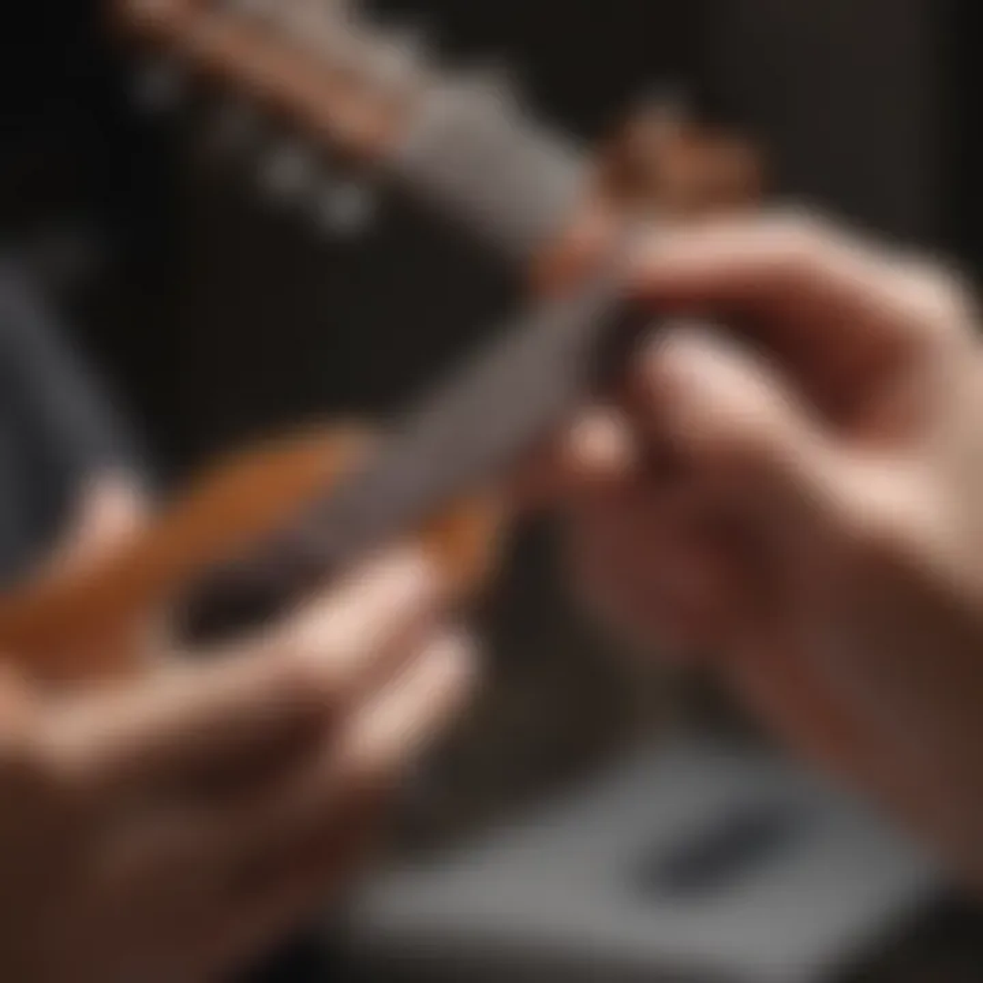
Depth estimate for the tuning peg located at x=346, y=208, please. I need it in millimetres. 859
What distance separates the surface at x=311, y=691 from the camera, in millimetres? 842
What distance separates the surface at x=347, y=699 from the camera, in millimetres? 856
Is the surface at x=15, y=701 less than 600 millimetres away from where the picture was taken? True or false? False
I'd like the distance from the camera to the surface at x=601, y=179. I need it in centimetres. 88.7
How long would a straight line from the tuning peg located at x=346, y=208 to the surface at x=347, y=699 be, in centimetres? 14.7
